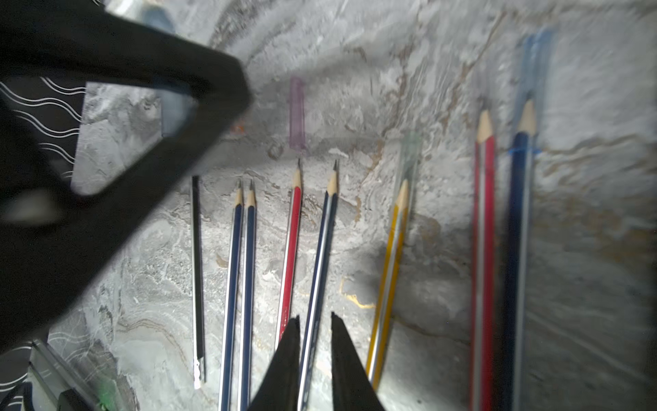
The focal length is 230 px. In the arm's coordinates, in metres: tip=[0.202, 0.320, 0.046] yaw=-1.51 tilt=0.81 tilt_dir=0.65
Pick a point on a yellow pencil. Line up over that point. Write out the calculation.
Yellow pencil: pixel (400, 213)
Where the gripper would land: (353, 311)
Offset right in the picture: about 0.029 m
Offset up in the picture: about 0.048 m
Picture right, in the arm's axes = (cos(yaw), sin(yaw)) = (cos(-1.51), sin(-1.51)) = (0.061, -0.998)
Picture up, in the arm's axes = (-sin(yaw), cos(yaw)) = (0.998, 0.061)
Move = offset right * picture right + offset up * picture up = 0.029 * (0.061, -0.998) + 0.048 * (0.998, 0.061) = (0.050, -0.026) m
Goal = tip + move = (0.202, 0.320) + (0.050, -0.026) = (0.252, 0.294) m
Distance to move = sqrt(0.050^2 + (-0.026)^2) = 0.056 m
Already lined up (within 0.02 m)? 0.056 >= 0.02, so no
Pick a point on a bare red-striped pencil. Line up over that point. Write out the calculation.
Bare red-striped pencil: pixel (295, 199)
Where the gripper would land: (353, 311)
Offset right in the picture: about -0.036 m
Offset up in the picture: about 0.061 m
Picture right, in the arm's axes = (cos(yaw), sin(yaw)) = (cos(-1.51), sin(-1.51)) = (0.061, -0.998)
Picture up, in the arm's axes = (-sin(yaw), cos(yaw)) = (0.998, 0.061)
Move = offset right * picture right + offset up * picture up = -0.036 * (0.061, -0.998) + 0.061 * (0.998, 0.061) = (0.059, 0.040) m
Goal = tip + move = (0.202, 0.320) + (0.059, 0.040) = (0.261, 0.360) m
Distance to move = sqrt(0.059^2 + 0.040^2) = 0.071 m
Already lined up (within 0.02 m)? 0.071 >= 0.02, so no
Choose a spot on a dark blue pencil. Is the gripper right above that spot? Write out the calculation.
Dark blue pencil: pixel (233, 260)
Where the gripper would land: (353, 311)
Offset right in the picture: about -0.093 m
Offset up in the picture: about 0.024 m
Picture right, in the arm's axes = (cos(yaw), sin(yaw)) = (cos(-1.51), sin(-1.51)) = (0.061, -0.998)
Picture up, in the arm's axes = (-sin(yaw), cos(yaw)) = (0.998, 0.061)
Move = offset right * picture right + offset up * picture up = -0.093 * (0.061, -0.998) + 0.024 * (0.998, 0.061) = (0.018, 0.094) m
Goal = tip + move = (0.202, 0.320) + (0.018, 0.094) = (0.220, 0.414) m
Distance to move = sqrt(0.018^2 + 0.094^2) = 0.096 m
Lined up (within 0.02 m)? 0.096 >= 0.02, so no
